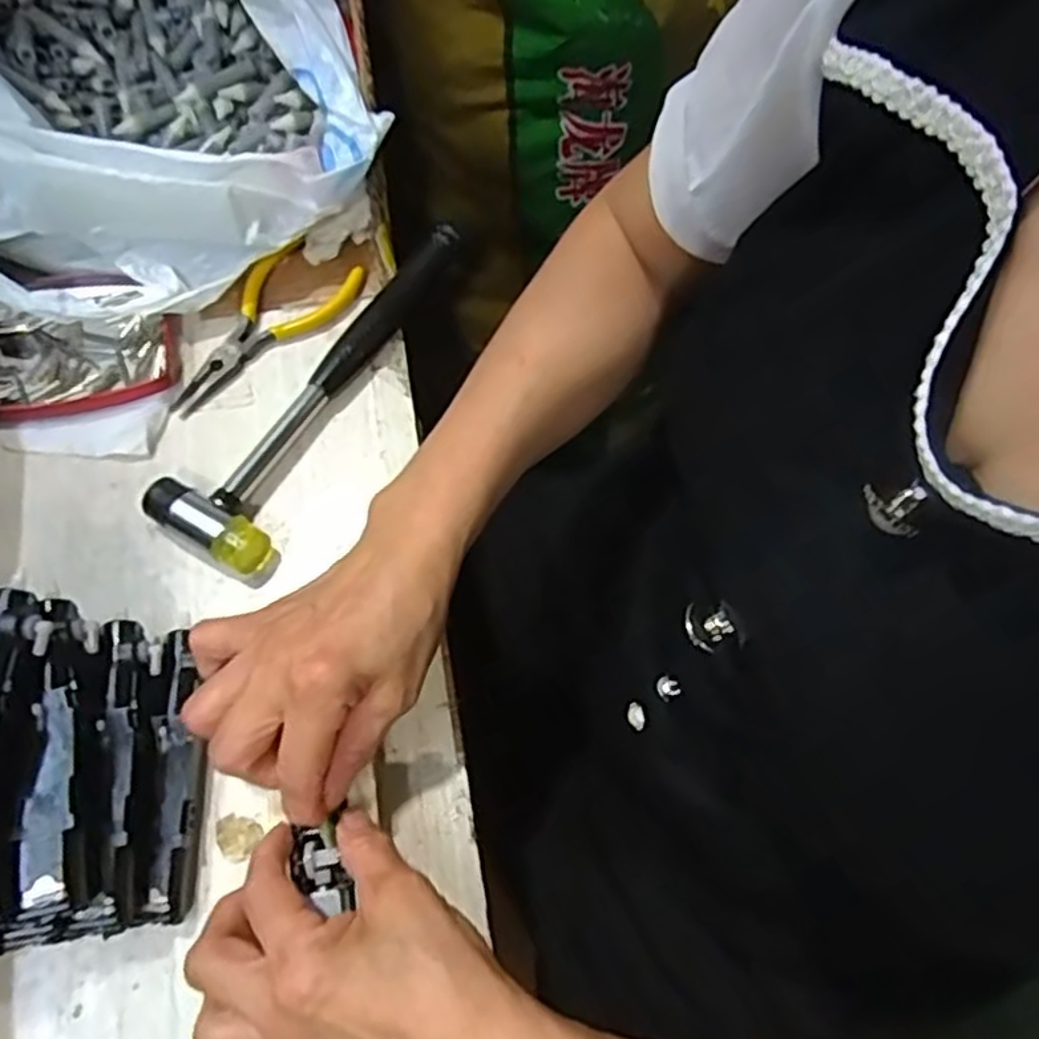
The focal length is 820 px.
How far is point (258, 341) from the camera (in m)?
0.440
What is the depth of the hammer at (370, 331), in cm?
43.8
